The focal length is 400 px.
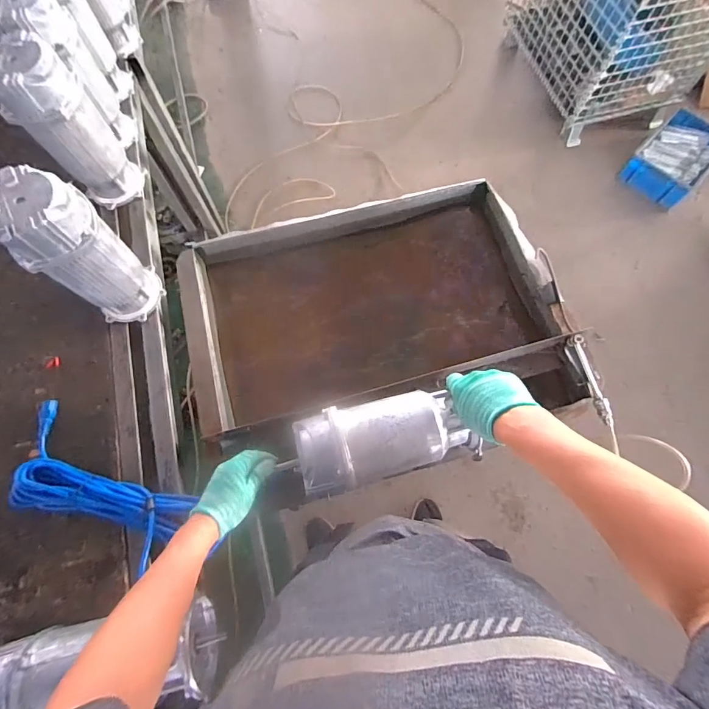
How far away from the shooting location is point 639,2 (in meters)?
1.514

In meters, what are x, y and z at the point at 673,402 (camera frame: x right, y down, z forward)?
(1.338, 0.201, 1.690)

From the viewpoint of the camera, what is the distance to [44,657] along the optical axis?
0.542 m

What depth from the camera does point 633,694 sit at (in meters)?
0.224

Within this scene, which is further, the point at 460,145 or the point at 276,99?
the point at 276,99

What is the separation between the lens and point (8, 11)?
0.706 metres

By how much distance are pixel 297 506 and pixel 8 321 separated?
3.279 feet

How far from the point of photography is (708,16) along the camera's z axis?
1.702m

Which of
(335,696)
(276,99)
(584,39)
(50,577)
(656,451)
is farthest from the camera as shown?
(276,99)

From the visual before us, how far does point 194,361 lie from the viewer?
81.1cm

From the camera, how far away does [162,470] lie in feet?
2.432

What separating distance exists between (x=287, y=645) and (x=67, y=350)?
0.822 m

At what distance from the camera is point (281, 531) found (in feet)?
4.563

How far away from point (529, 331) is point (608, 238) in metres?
1.344

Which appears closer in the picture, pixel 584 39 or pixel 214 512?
pixel 214 512

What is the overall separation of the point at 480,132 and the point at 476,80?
0.405 metres

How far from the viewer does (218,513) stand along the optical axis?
57.0 cm

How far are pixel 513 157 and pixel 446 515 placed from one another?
1.733 metres

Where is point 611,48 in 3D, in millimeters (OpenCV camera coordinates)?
(1057, -1260, 1659)

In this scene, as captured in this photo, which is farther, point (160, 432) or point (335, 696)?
point (160, 432)

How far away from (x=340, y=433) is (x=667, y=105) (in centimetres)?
254.4

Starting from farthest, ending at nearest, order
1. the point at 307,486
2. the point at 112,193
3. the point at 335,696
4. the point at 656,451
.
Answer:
the point at 112,193
the point at 656,451
the point at 307,486
the point at 335,696

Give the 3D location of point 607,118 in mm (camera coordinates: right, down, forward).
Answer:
(1294, -1206, 2059)
